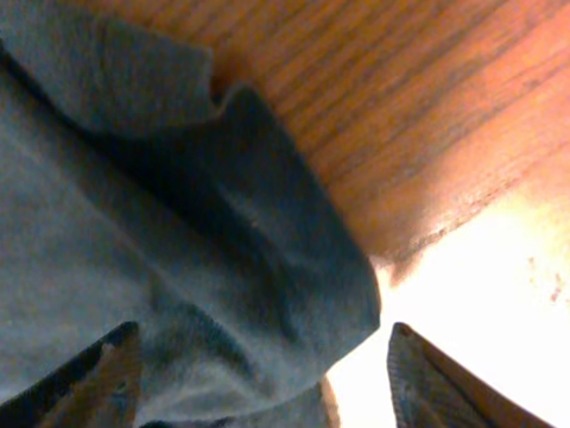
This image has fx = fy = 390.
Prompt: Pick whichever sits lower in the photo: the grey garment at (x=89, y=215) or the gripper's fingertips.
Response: In the photo, the gripper's fingertips appear lower than the grey garment at (x=89, y=215).

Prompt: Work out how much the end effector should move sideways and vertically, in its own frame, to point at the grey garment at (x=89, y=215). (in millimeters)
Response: It's 48mm left and 26mm up in the gripper's frame.

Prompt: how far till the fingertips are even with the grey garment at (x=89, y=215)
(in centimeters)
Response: Estimated 2.4cm.

